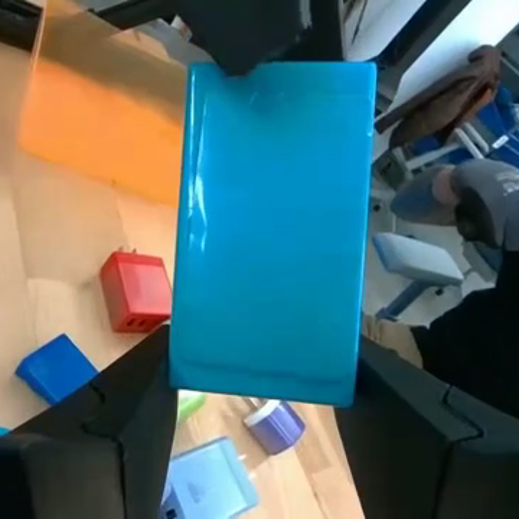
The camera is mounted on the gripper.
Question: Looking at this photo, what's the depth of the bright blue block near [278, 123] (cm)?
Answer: Approx. 8.4 cm.

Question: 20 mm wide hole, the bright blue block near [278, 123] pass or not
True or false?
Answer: False.

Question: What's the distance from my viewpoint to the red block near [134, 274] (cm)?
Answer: Approx. 34.6 cm.

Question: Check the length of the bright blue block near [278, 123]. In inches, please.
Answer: Approx. 2.4 in.

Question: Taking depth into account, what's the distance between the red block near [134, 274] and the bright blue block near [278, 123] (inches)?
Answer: Approx. 10.7 in.

